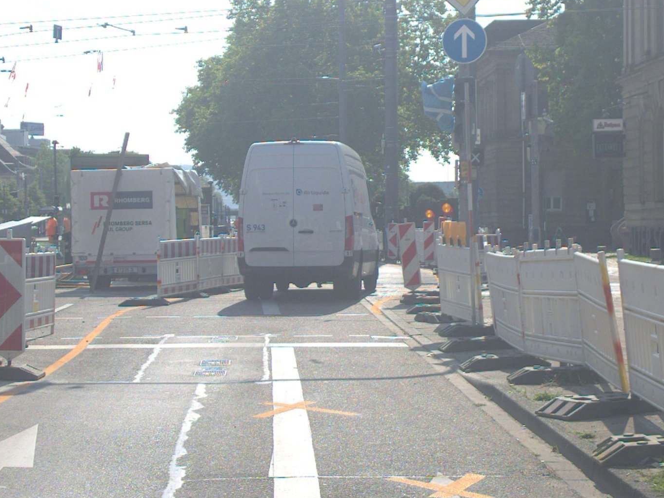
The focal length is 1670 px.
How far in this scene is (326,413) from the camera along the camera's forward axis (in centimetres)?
1228

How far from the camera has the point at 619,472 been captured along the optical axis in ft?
30.1

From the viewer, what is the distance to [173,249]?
109 ft

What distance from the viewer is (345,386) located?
1417 centimetres

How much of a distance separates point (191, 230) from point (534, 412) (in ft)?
70.5

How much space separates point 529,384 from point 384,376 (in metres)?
1.98

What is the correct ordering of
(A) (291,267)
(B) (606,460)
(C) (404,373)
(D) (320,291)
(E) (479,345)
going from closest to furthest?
(B) (606,460) → (C) (404,373) → (E) (479,345) → (A) (291,267) → (D) (320,291)

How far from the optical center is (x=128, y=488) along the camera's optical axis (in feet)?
30.2

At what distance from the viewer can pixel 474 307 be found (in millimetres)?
21290

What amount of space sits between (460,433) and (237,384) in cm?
374

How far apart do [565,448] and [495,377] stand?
147 inches

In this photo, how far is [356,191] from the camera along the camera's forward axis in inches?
1066

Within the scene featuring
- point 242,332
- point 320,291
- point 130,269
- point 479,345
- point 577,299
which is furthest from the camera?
point 130,269

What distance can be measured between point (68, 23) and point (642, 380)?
25.8 meters

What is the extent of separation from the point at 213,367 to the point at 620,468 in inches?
287

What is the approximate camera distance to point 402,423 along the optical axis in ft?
39.0

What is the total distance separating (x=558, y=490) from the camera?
9.13 meters

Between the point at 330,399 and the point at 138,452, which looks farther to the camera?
the point at 330,399

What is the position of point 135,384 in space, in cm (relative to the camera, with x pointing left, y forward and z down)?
(170, 1447, 117)

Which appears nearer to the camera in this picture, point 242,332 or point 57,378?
point 57,378

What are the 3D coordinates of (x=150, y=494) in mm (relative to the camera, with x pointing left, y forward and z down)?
(978, 8993, 1315)

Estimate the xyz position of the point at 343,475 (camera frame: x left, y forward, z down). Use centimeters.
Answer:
(-7, 955, 128)
